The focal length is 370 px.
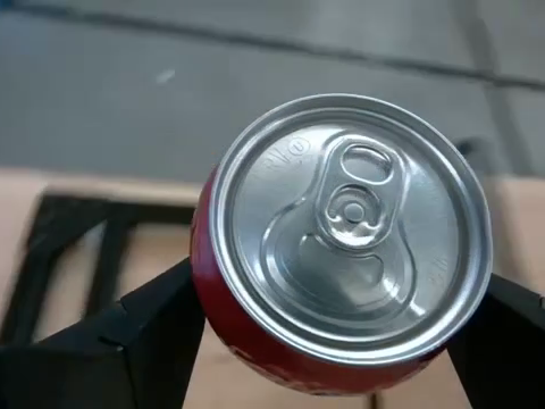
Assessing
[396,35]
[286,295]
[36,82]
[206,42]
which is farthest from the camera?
[396,35]

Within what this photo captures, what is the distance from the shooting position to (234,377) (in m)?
0.30

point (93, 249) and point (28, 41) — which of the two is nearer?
point (93, 249)

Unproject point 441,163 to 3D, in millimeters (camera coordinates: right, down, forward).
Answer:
(36, -9, 76)

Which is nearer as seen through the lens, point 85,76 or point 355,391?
point 355,391

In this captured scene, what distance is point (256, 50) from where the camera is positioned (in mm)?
1725

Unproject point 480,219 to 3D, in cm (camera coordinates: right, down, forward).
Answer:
(4.2, 0.3, 7.2)

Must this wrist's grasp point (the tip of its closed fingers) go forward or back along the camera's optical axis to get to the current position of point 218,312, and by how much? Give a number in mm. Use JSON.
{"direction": "back", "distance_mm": 36}

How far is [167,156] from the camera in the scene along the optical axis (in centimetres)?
139.7

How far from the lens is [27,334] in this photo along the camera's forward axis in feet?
0.92

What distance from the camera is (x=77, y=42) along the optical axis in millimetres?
1588

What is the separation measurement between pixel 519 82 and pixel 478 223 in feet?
7.77

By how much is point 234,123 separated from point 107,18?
79.4cm

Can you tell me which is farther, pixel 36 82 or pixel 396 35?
pixel 396 35

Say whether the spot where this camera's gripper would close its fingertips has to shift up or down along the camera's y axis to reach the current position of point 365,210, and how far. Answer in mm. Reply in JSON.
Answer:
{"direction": "up", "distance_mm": 19}

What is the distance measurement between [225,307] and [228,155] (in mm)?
29

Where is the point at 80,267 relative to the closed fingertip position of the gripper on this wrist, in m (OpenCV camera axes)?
(-0.181, 0.035, 0.214)

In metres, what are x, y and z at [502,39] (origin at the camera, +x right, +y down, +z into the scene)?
(1.349, -0.969, 2.093)

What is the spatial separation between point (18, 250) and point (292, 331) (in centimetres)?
34.2

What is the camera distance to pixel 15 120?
1372 millimetres

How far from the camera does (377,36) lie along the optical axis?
1.91 metres

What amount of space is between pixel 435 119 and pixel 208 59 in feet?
3.55

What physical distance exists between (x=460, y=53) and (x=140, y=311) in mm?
2325

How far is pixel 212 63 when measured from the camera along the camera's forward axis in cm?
164.7

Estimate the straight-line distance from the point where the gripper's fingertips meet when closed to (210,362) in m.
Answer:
0.24

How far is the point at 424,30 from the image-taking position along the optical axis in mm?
2009

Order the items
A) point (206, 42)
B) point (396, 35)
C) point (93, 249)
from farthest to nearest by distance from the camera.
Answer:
point (396, 35) → point (206, 42) → point (93, 249)
